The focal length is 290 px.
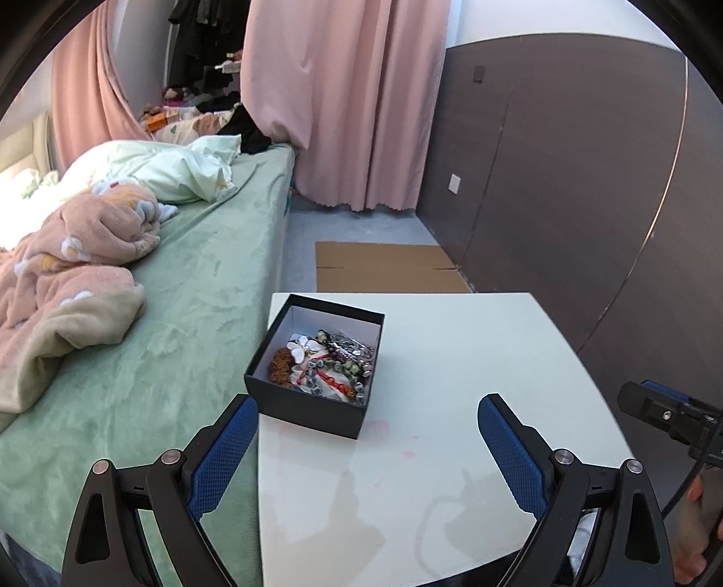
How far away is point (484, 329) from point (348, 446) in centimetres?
25.3

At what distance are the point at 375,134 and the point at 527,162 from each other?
0.888m

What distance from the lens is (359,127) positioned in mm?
1364

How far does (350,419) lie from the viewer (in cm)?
21.5

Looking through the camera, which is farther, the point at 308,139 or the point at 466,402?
the point at 308,139

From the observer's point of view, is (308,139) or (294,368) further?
(308,139)

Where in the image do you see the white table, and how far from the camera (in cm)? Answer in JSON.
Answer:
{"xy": [457, 364], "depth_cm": 32.2}

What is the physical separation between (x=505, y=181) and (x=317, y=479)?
112.7 centimetres

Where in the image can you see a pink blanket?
[70,271]

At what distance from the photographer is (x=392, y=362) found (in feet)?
1.042

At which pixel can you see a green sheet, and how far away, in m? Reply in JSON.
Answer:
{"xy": [187, 318], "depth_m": 0.327}

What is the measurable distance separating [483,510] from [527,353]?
233 millimetres

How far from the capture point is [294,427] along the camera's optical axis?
23.8 cm

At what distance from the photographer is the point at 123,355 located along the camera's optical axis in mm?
257

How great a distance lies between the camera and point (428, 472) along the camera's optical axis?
215 mm

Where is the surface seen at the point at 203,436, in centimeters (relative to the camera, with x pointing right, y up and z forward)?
(-5.2, -4.5, 7.4)

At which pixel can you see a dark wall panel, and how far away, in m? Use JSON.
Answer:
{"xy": [573, 202], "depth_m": 0.646}

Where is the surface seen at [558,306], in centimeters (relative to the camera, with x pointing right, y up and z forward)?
(60.4, -2.9, 72.9)

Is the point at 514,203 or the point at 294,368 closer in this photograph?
the point at 294,368

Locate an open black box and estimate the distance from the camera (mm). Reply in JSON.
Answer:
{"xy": [312, 402], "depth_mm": 210}

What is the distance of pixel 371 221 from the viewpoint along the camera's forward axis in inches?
67.06

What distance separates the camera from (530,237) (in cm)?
85.0
